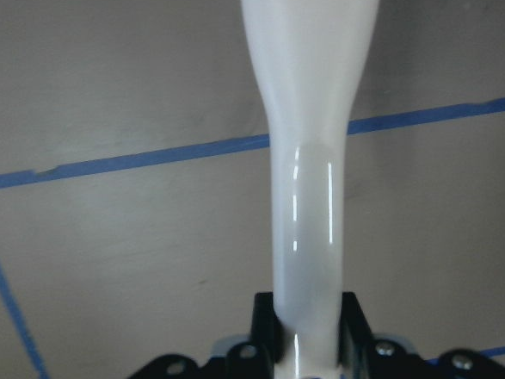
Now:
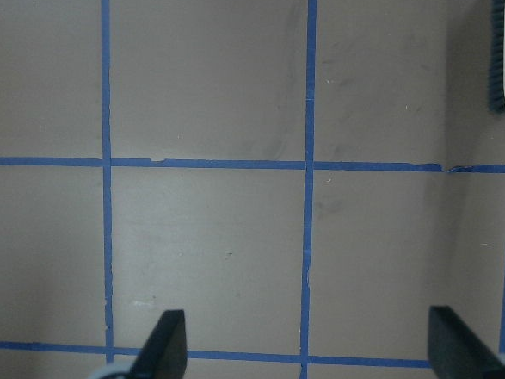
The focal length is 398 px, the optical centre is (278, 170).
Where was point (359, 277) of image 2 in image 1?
[397, 275]
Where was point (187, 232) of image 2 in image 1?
[132, 265]
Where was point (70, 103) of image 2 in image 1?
out of view
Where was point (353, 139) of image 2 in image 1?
[375, 78]
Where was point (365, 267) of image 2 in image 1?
[405, 261]
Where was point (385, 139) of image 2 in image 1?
[430, 69]
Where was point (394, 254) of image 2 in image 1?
[446, 238]
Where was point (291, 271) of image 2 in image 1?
hidden
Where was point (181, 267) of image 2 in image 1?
[136, 310]
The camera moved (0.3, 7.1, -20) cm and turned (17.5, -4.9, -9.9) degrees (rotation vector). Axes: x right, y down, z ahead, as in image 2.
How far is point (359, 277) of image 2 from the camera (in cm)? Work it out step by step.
Match in image 1: (397, 275)
Lens distortion: small
Without the rotation = (397, 275) rotated by (-17.5, 4.9, 9.9) degrees = (422, 454)
Disparity in y = 454 - 277 = 177 px
Pixels from centre = 454 - 170 = 284 px
Depth = (focal length * move down - pixels from centre * move ahead) / disparity = (398 * 7.1 - 284 * (-20)) / 177 = (2825.8 - (-5680)) / 177 = 8505.8 / 177 = 48.1 cm
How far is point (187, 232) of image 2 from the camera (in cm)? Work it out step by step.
Match in image 1: (132, 265)
Lens distortion: small
Without the rotation = (132, 265) rotated by (-17.5, 4.9, 9.9) degrees = (128, 374)
Disparity in y = 374 - 232 = 142 px
Pixels from centre = 374 - 170 = 204 px
Depth = (focal length * move down - pixels from centre * move ahead) / disparity = (398 * 7.1 - 204 * (-20)) / 142 = (2825.8 - (-4080)) / 142 = 6905.8 / 142 = 48.6 cm
